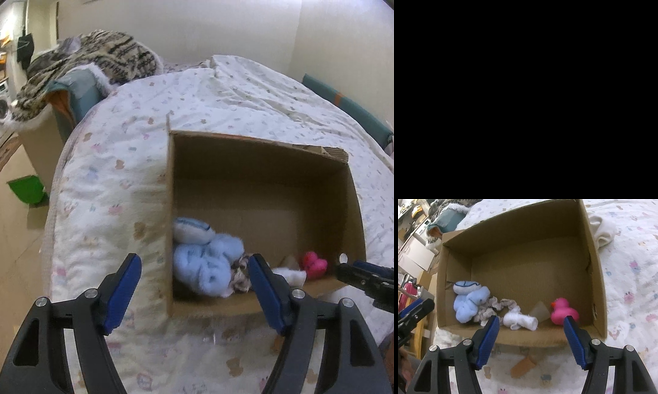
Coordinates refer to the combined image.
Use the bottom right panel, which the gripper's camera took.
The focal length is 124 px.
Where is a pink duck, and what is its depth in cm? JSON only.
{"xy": [563, 311], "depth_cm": 18.0}
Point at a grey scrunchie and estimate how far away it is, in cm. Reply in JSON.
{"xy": [488, 312], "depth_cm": 22.7}
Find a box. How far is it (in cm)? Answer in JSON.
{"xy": [591, 252], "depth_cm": 13.2}
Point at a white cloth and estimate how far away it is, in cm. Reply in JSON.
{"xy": [604, 231], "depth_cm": 20.2}
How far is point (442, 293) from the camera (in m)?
0.207
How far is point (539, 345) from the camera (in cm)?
12.6
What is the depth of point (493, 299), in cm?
24.9
